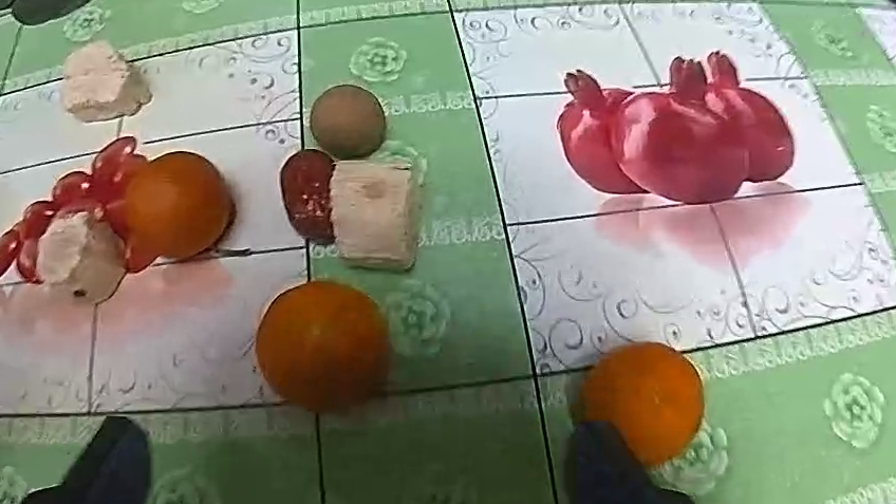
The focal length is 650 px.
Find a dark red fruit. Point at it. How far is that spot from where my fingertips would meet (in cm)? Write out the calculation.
Where the fingertips would meet: pixel (361, 431), depth ≈ 12.9 cm
Dark red fruit: pixel (306, 190), depth ≈ 18.4 cm
Ahead = object depth - fingertip depth = 18.4 - 12.9 = 5.5 cm
Right of the fingertips ≈ -1.5 cm
Down from the fingertips ≈ -5.4 cm
Straight-line distance = √(ahead² + right² + down²) = √(5.5² + (-1.5)² + (-5.4)²) = 7.9 cm
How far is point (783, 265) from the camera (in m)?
0.168
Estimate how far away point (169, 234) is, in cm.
17.5
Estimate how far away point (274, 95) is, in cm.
22.1
